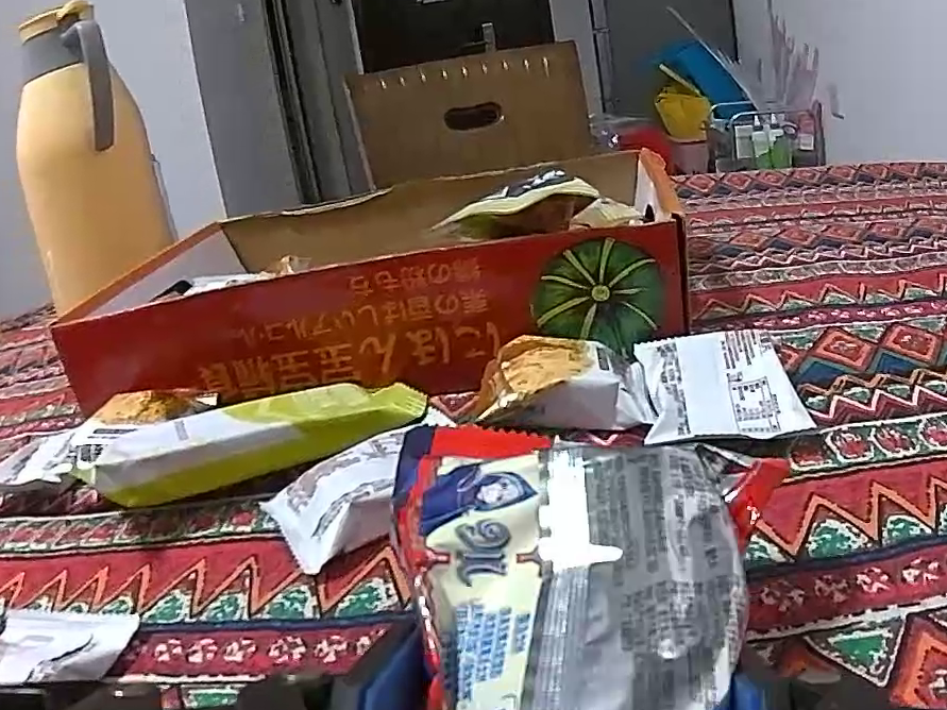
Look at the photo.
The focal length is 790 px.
After mirroring the image horizontally, which of the two has the larger x coordinate, the green packet seen at x=207, y=451 or the white printed snack packet seen at x=727, y=384? Answer in JSON.

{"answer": "the green packet"}

If a caption for this image read 'the white printed snack packet seen at x=727, y=384 is on the left, the green packet seen at x=207, y=451 is on the right', would the caption contain an error? Answer in JSON.

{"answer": "yes"}

